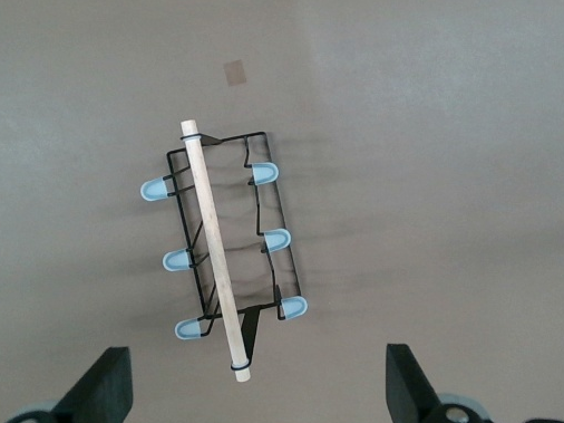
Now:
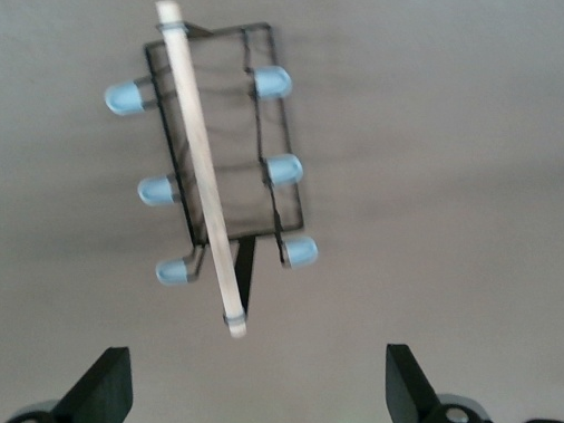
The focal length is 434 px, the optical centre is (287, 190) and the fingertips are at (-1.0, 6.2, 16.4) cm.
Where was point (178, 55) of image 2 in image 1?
[196, 157]
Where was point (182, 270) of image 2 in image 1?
[196, 327]
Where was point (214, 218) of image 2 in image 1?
[223, 279]
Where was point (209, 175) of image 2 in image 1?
[219, 245]
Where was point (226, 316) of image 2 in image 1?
[233, 365]
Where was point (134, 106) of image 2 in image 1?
[162, 196]
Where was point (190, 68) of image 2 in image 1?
[204, 166]
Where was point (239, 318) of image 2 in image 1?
[244, 367]
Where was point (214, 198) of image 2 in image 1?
[222, 262]
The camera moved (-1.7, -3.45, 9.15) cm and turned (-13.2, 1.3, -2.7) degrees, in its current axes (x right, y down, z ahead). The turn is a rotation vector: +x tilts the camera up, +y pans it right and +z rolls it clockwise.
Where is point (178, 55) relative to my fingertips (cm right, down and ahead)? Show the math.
Match in image 1: (196, 157)
Lens distortion: small
With the camera's turn undone = (196, 157) rotated by (13.2, -1.3, 2.7) degrees = (185, 48)
Shift in x = 185 - 178 = 7 px, too small to triangulate
Depth by eye ≈ 27.6 cm
Right of the camera = (x - centre x) * depth / focal length = (178 - 287) * 27.6 / 434 = -6.9 cm
Down from the camera = (y - centre y) * depth / focal length = (55 - 190) * 27.6 / 434 = -8.6 cm
From the fingertips = (right, down, depth) - fingertips = (-6.9, -8.6, 27.6) - (-1.0, 6.2, 16.4) = (-5.9, -14.8, 11.2) cm
Between the fingers? no
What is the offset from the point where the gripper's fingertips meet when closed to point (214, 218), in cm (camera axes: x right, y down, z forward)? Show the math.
Match in image 1: (223, 279)
Lens distortion: small
With the camera's turn undone = (223, 279) rotated by (13.2, -1.3, 2.7) degrees = (212, 175)
Shift in y = 175 - 218 = -43 px
Pixels from centre = 175 - 190 = -15 px
Depth = (focal length * move down - pixels from centre * move ahead) / shift = (434 * (-3.45) - (-15) * 9.15) / (-43) = (-1497.3 - (-137.25)) / (-43) = -1360.05 / (-43) = 31.6 cm
Right of the camera = (x - centre x) * depth / focal length = (214 - 287) * 31.6 / 434 = -5.3 cm
Down from the camera = (y - centre y) * depth / focal length = (218 - 190) * 31.6 / 434 = 2.0 cm
From the fingertips = (right, down, depth) - fingertips = (-5.3, 2.0, 31.6) - (-1.0, 6.2, 16.4) = (-4.3, -4.2, 15.2) cm
Between the fingers? no
